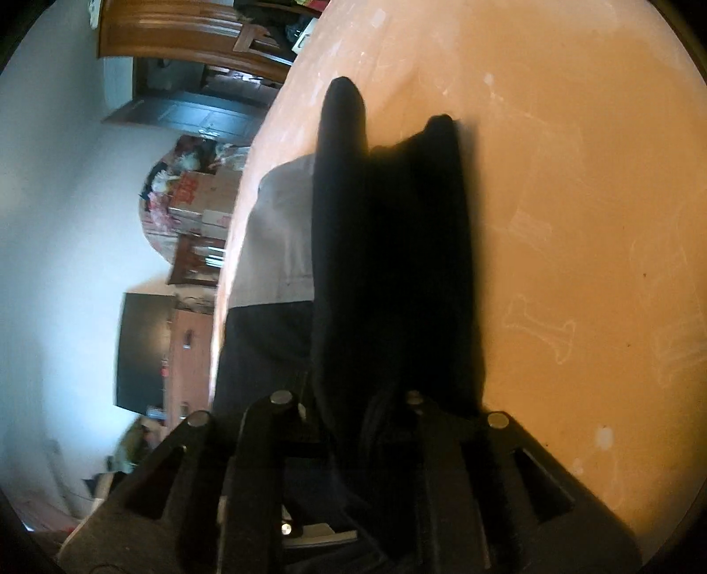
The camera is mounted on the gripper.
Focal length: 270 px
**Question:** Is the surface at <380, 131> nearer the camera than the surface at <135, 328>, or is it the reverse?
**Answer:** The surface at <380, 131>

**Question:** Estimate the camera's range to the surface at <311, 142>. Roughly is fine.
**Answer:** ~0.3m

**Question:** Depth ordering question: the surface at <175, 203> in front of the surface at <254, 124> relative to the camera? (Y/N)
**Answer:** Y

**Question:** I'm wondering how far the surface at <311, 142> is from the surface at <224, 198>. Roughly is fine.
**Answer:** ~1.7m

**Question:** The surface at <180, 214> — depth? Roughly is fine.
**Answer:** ~1.6m

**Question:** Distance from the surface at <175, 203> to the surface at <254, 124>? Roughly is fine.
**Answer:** ~1.1m

